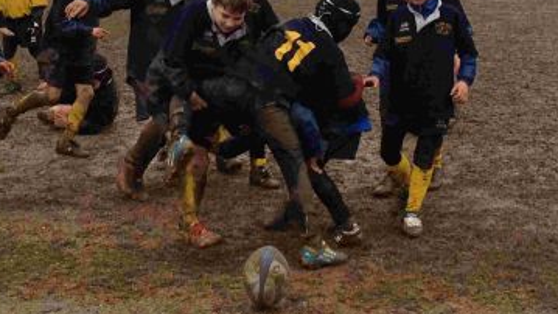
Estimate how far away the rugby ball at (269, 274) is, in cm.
537.1
